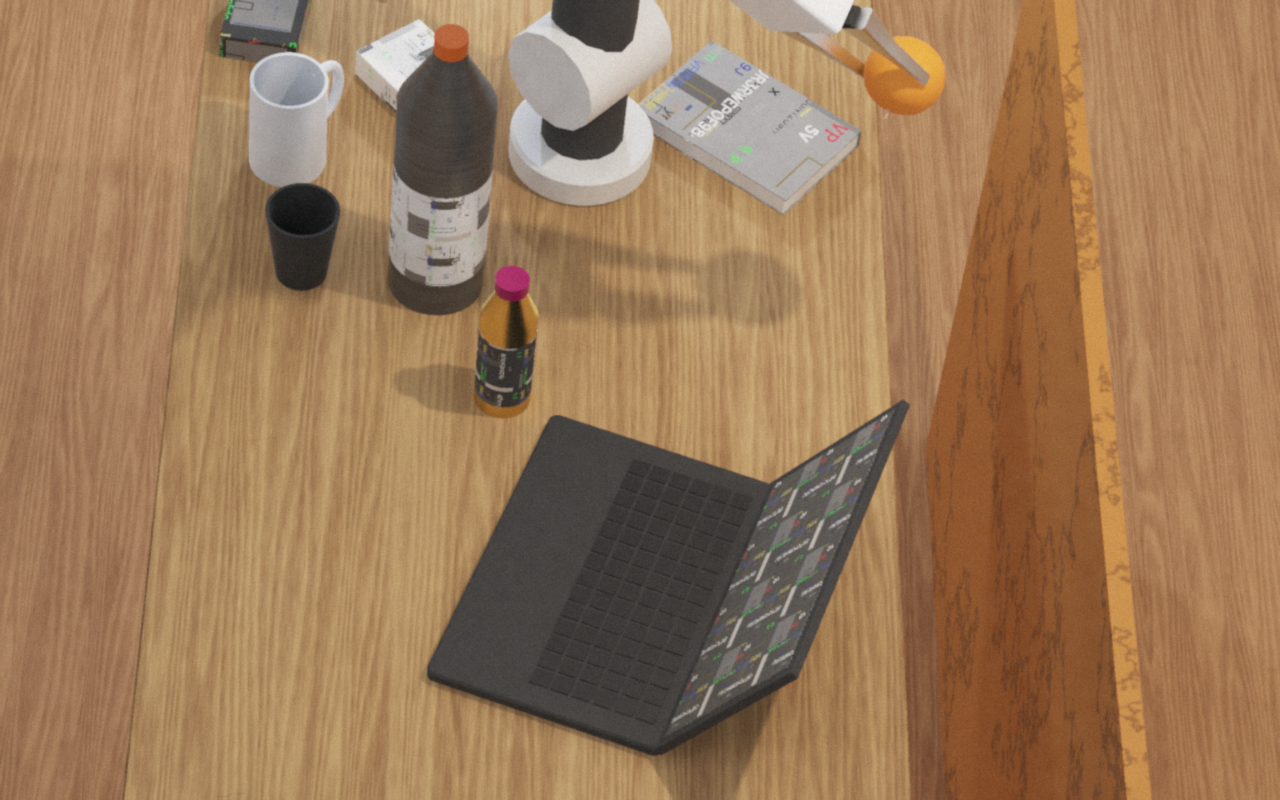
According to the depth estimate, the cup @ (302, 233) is 11.8 ft from the camera.
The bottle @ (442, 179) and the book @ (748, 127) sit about 1.3 ft from each other.
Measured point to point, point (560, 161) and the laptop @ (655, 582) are 1.6 ft apart.
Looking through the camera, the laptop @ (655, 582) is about 11.1 ft away.
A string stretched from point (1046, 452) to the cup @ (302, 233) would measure 2.3 ft.
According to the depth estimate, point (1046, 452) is 12.0 ft from the camera.
